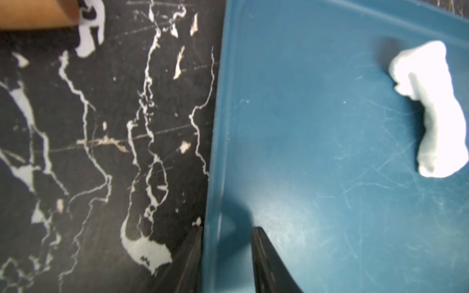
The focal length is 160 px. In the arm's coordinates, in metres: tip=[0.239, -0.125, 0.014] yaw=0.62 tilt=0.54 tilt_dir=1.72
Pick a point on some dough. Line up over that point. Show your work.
Dough: at (419, 71)
Spot straight below the gripper: (228, 234)
Gap right in the picture ~ 0.118 m
Gap up in the picture ~ 0.093 m
Picture right, in the arm's axes = (cos(yaw), sin(yaw)) = (cos(0.62), sin(0.62)) = (0.814, 0.581)
Picture up, in the arm's axes = (-sin(yaw), cos(yaw)) = (-0.581, 0.814)
Move = gap right * picture right + gap up * picture up = 0.118 * (0.814, 0.581) + 0.093 * (-0.581, 0.814) = (0.042, 0.144) m
Target = tip + move = (0.239, -0.125) + (0.042, 0.144) = (0.281, 0.019) m
Distance to move = sqrt(0.042**2 + 0.144**2) = 0.150 m
Lined up before moving (within 0.02 m)? 0.150 >= 0.02, so no
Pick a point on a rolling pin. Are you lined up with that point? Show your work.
Rolling pin: at (47, 17)
Spot straight below the gripper: (228, 234)
Gap right in the picture ~ -0.082 m
Gap up in the picture ~ 0.100 m
Picture right, in the arm's axes = (cos(yaw), sin(yaw)) = (cos(0.62), sin(0.62)) = (0.814, 0.581)
Picture up, in the arm's axes = (-sin(yaw), cos(yaw)) = (-0.581, 0.814)
Move = gap right * picture right + gap up * picture up = -0.082 * (0.814, 0.581) + 0.100 * (-0.581, 0.814) = (-0.125, 0.034) m
Target = tip + move = (0.239, -0.125) + (-0.125, 0.034) = (0.114, -0.091) m
Distance to move = sqrt((-0.125)**2 + 0.034**2) = 0.130 m
Lined up (within 0.02 m)? 0.130 >= 0.02, so no
